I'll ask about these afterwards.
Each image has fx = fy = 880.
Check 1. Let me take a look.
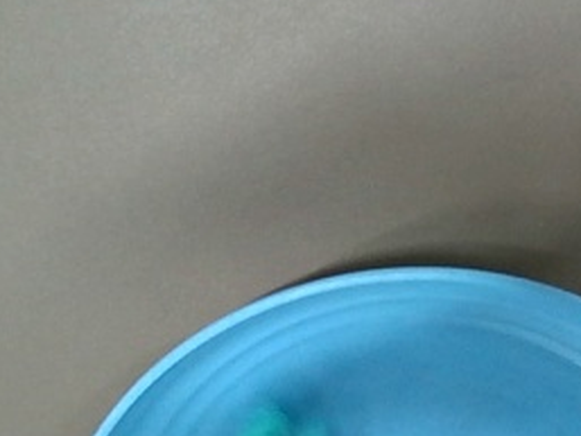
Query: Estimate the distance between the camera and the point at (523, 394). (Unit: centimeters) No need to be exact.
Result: 23 cm.
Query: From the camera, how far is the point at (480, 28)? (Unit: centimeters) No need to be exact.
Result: 22 cm.
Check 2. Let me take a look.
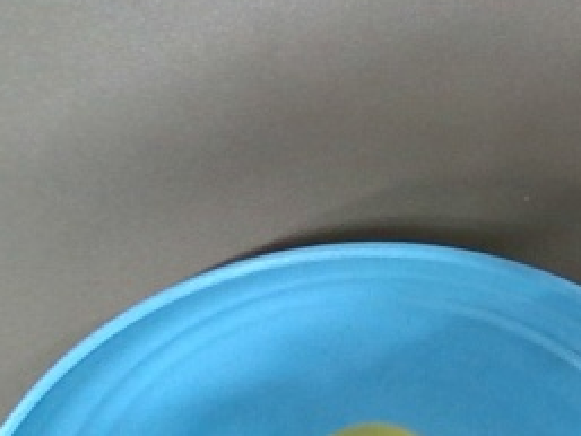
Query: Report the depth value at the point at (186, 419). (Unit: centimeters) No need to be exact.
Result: 21 cm.
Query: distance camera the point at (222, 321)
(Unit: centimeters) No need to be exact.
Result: 20 cm.
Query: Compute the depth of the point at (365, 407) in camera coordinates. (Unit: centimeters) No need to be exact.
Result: 21 cm.
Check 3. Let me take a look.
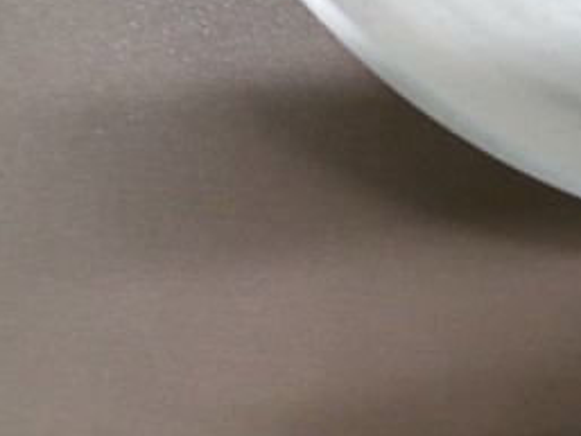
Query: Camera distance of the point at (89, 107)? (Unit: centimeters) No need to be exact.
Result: 15 cm.
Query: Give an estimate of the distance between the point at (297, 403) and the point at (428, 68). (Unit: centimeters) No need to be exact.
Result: 7 cm.
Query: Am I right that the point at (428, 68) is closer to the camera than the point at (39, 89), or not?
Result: Yes.
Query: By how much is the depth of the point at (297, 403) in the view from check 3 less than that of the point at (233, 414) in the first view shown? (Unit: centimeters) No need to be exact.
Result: 8 cm.
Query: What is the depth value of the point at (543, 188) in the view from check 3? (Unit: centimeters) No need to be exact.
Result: 15 cm.
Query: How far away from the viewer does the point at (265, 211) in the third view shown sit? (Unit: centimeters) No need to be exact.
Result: 15 cm.
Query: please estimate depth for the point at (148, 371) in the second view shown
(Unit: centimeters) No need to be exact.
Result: 21 cm.
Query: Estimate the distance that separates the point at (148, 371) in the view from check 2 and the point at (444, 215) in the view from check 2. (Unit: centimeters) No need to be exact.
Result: 8 cm.
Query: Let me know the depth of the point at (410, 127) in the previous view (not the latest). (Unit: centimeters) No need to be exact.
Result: 20 cm.
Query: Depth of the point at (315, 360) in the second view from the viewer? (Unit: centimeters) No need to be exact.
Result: 21 cm.
